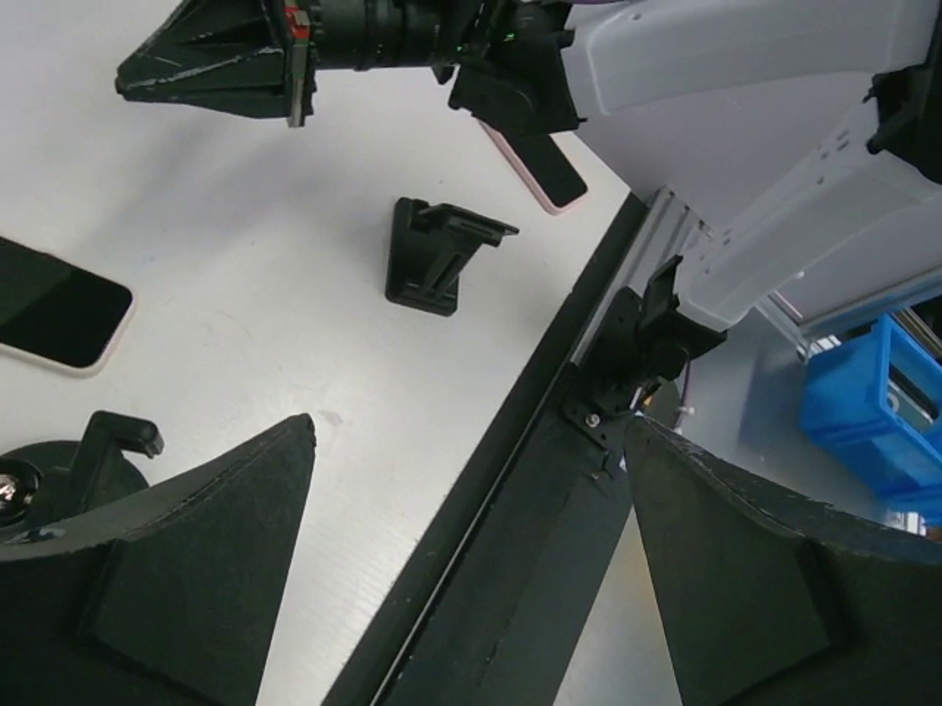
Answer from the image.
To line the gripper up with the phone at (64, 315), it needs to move 281 millimeters left.
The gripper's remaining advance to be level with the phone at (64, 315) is 191 millimeters.
